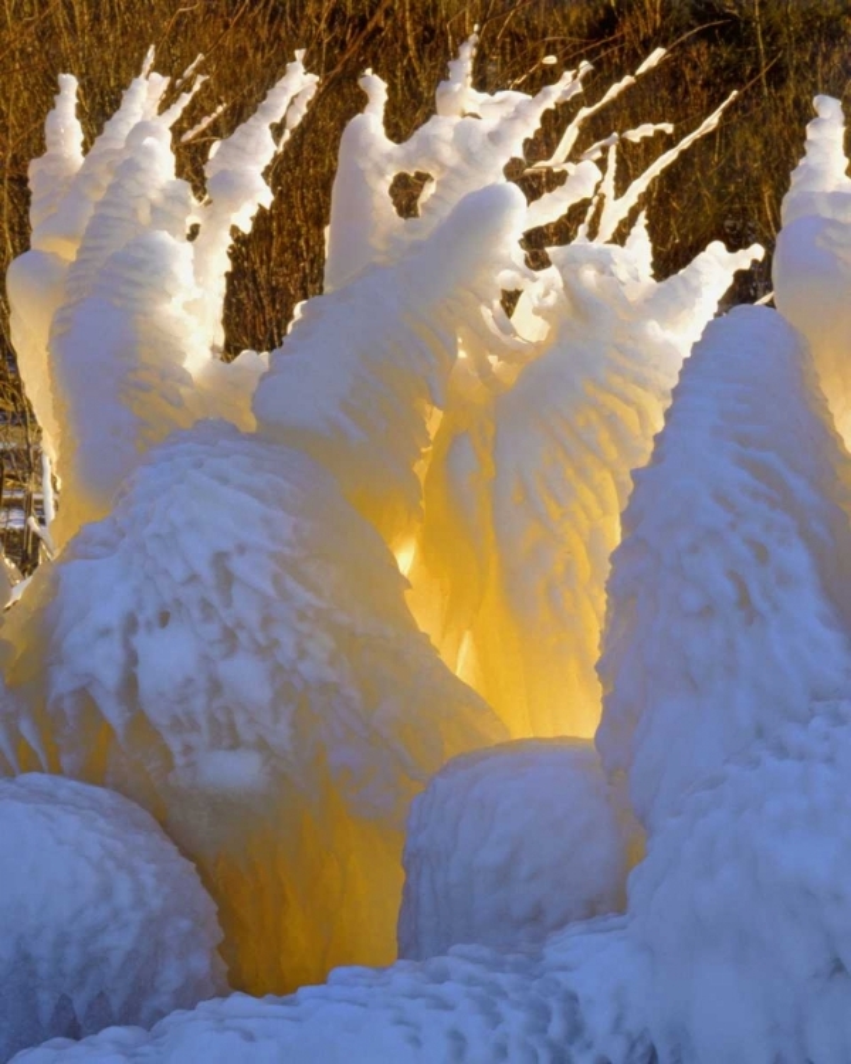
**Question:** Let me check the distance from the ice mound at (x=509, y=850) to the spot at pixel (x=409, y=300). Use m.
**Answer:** 1.495 m

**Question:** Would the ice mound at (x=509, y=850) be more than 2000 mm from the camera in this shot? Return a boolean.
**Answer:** true

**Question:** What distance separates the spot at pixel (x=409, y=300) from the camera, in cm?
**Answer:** 469.6 cm

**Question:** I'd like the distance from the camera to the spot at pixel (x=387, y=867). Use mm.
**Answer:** 4407 mm

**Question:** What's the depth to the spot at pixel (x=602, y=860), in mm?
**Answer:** 3771 mm

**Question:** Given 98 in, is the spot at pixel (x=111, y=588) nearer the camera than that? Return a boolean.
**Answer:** false

